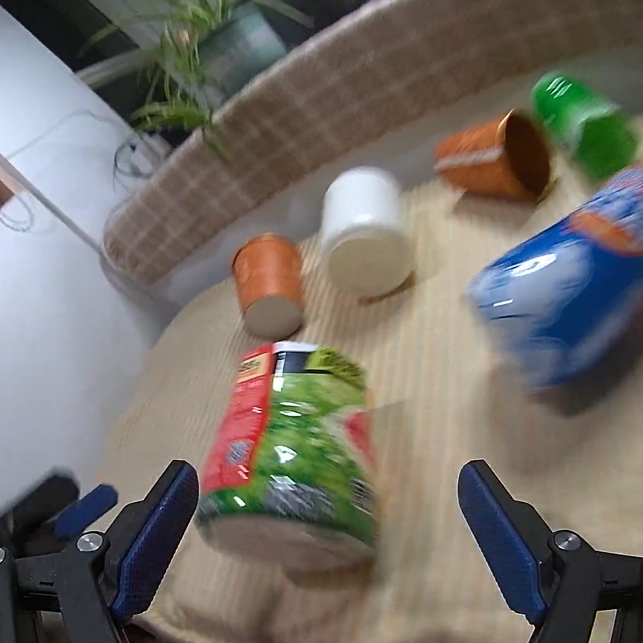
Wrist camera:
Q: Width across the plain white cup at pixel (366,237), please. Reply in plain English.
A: I'd say 2.4 in.
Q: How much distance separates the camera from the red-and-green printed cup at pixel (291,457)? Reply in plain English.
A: I'd estimate 5.4 in.
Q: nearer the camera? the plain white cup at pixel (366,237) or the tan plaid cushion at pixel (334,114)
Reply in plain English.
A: The plain white cup is the nearer one.
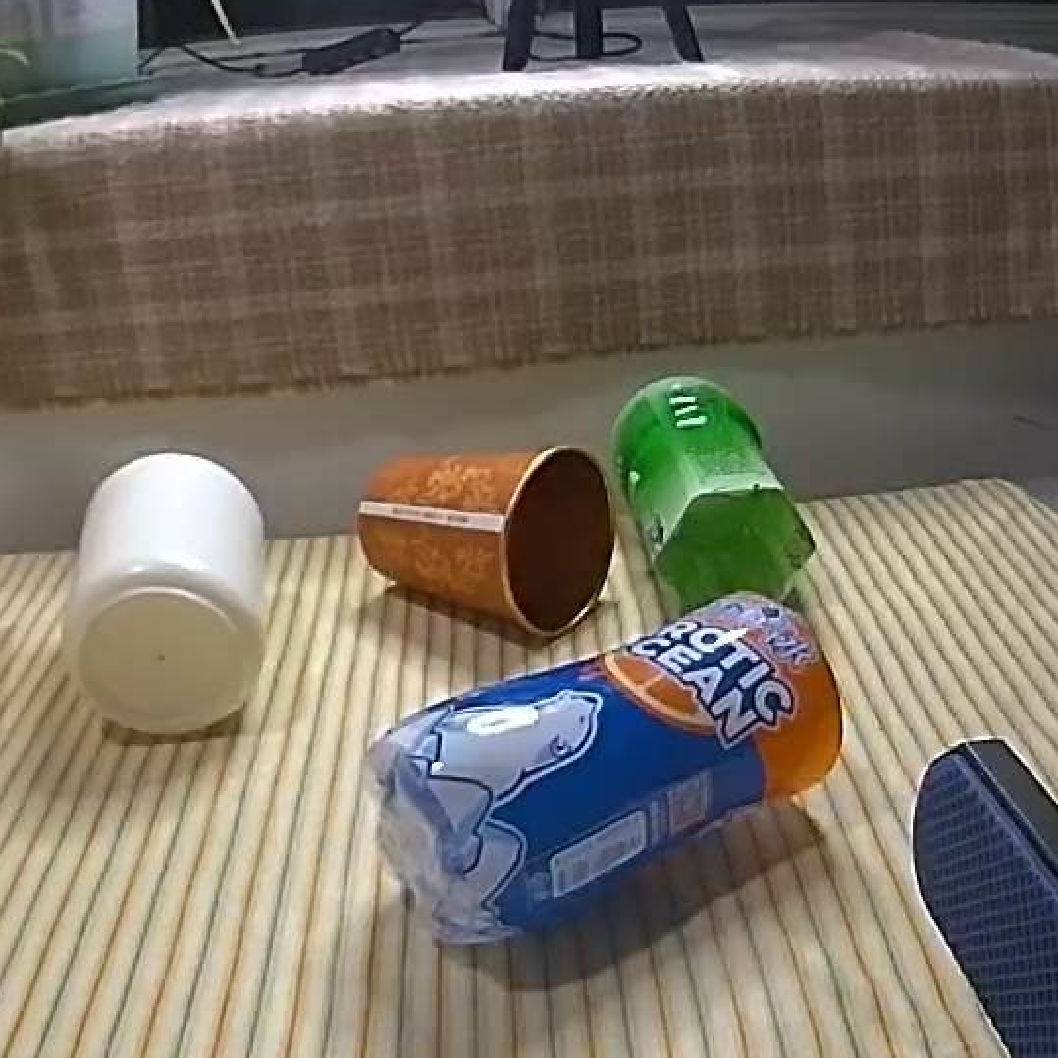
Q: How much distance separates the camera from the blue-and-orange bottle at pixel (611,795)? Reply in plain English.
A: I'd estimate 11.2 in.
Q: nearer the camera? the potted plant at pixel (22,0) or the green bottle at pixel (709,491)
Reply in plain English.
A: The green bottle is the nearer one.
